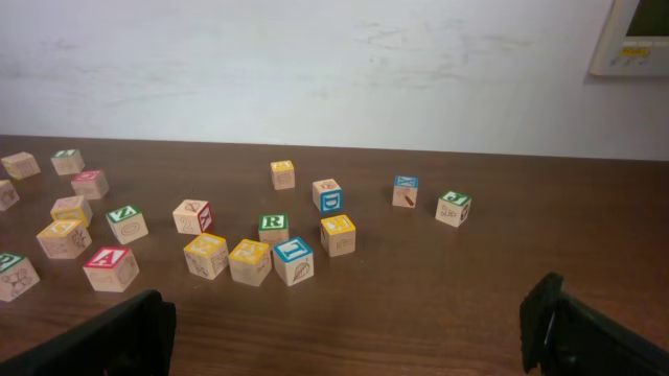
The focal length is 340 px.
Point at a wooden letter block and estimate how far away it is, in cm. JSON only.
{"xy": [19, 277], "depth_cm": 32.4}
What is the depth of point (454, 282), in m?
0.342
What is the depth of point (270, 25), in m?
0.557
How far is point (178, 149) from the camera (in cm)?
63.6
